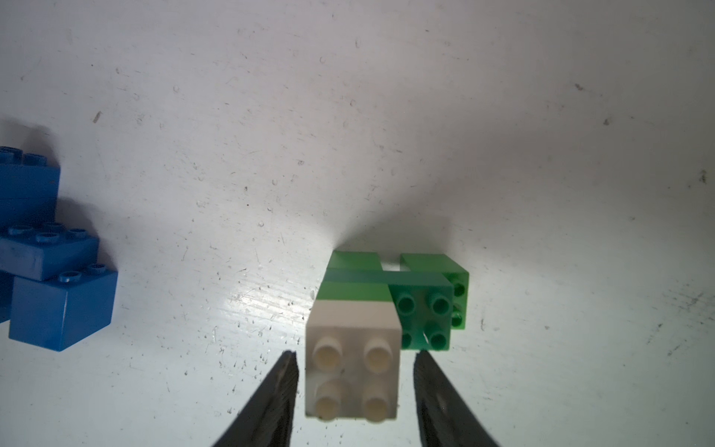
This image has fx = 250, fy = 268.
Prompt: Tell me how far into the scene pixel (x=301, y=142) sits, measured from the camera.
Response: 166 mm.

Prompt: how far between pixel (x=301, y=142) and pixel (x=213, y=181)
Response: 65 mm.

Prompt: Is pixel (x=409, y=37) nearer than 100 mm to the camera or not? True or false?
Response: False.

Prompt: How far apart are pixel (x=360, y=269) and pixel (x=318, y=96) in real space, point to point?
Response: 106 mm.

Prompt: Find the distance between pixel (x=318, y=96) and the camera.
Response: 163 mm.

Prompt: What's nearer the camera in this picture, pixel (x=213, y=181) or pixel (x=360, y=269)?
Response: Pixel (x=360, y=269).

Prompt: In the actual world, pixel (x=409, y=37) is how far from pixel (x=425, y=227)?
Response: 115 mm.

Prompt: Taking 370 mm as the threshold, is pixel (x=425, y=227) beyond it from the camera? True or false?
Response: False.

